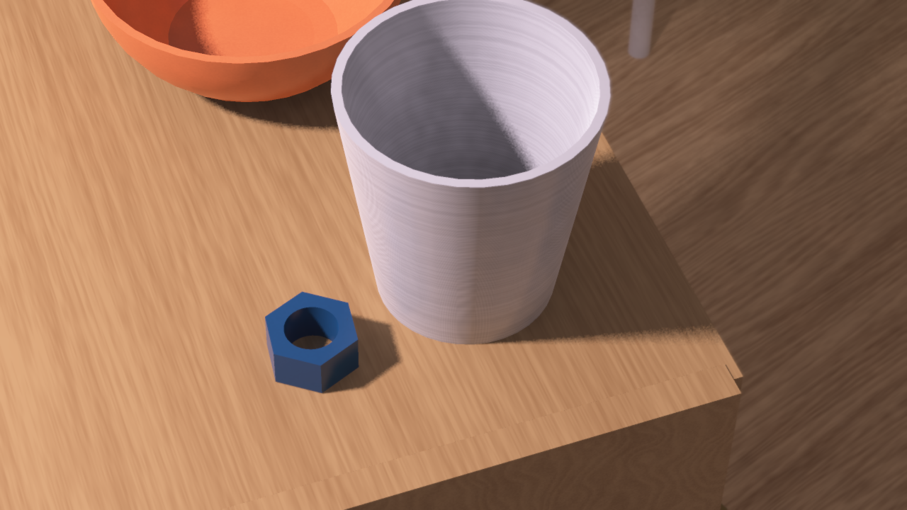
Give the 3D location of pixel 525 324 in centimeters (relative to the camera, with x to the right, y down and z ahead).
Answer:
(2.2, 2.1, 68.3)

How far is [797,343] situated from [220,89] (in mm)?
1930

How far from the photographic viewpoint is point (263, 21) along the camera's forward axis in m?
0.770

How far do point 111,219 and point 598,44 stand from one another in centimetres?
223.5

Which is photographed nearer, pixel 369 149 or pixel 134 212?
pixel 369 149

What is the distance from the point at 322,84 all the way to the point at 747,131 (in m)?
2.098

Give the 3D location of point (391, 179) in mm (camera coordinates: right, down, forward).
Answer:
(-17, -21, 619)

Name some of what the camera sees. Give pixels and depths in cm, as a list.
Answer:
- cup (468, 125): 69.1 cm

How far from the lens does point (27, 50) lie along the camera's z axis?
0.764 meters

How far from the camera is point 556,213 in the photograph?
2.093ft

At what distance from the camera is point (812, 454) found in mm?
2473

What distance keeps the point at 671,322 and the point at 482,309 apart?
6.3cm

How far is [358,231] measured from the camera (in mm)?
711

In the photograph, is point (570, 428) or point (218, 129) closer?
point (570, 428)

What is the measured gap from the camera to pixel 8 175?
72.5 centimetres

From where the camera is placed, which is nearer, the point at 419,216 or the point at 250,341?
the point at 419,216

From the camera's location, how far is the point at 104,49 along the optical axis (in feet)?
2.510

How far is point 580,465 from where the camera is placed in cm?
66.6
